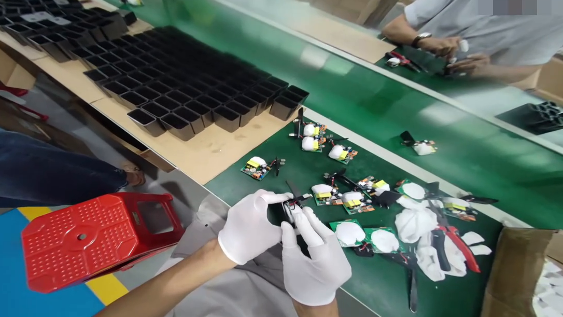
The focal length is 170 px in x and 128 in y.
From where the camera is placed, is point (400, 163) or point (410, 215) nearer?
point (410, 215)

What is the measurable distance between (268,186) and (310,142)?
6.45 inches

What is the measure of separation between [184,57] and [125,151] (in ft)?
3.178

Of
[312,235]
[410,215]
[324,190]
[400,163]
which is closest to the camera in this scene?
[312,235]

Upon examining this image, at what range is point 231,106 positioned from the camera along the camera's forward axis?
1.190 feet

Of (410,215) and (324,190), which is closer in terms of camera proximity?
(324,190)

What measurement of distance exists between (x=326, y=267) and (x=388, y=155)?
1.244ft

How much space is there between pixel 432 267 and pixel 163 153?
58.0 cm

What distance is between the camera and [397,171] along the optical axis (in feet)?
1.579

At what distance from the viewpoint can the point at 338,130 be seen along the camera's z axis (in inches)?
18.99

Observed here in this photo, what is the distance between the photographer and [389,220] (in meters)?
0.384

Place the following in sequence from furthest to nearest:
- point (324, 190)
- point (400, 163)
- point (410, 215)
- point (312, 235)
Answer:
point (400, 163), point (410, 215), point (324, 190), point (312, 235)

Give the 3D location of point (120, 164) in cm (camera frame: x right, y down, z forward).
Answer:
(-98.5, 4.9, 89.5)

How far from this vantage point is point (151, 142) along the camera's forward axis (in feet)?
1.071

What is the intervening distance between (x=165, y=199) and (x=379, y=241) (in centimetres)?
99.2

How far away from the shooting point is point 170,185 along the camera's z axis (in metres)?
0.956

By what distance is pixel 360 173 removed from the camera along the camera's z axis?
0.429m

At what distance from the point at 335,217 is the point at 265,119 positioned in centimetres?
32.9

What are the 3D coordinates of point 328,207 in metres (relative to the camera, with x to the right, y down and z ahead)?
(0.089, 0.131, 0.365)

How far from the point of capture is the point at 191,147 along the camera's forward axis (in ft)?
1.131

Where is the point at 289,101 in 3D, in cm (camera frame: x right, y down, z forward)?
(1.6, -17.6, 41.6)

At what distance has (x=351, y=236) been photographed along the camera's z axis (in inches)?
12.54
